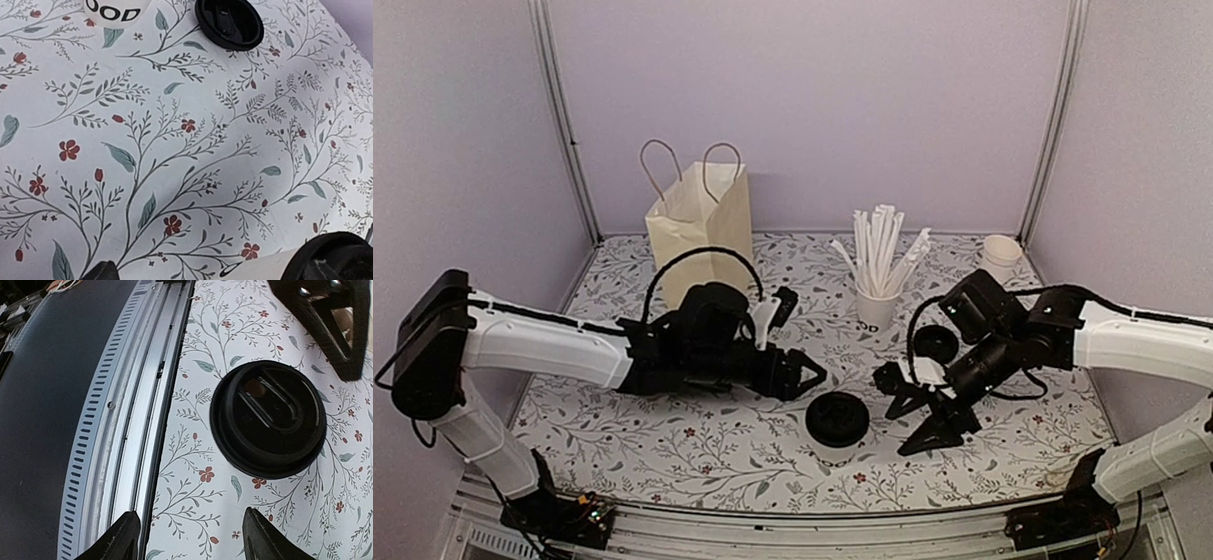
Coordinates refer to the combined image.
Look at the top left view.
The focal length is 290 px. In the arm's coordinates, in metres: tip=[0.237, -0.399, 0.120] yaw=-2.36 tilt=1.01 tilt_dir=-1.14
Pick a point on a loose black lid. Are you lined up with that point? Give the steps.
Loose black lid: at (228, 18)
Going straight down, the gripper lands at: (134, 271)
Offset right in the image ≈ 0.078 m
Offset up in the image ≈ 0.279 m
Image right, in the arm's axes = (cos(yaw), sin(yaw)) = (cos(-2.36), sin(-2.36)) = (-0.710, -0.704)
Image up, in the arm's axes = (-sin(yaw), cos(yaw)) = (0.704, -0.710)
Move = offset right × image right + offset up × image up = 0.078 × (-0.710, -0.704) + 0.279 × (0.704, -0.710) = (0.141, -0.253) m
Target = tip + move = (0.237, -0.399) + (0.141, -0.253) = (0.378, -0.652) m
Length of the move = √(0.141² + (-0.253)²) = 0.290 m
Lined up (within 0.02 m)? 0.290 ≥ 0.02, so no
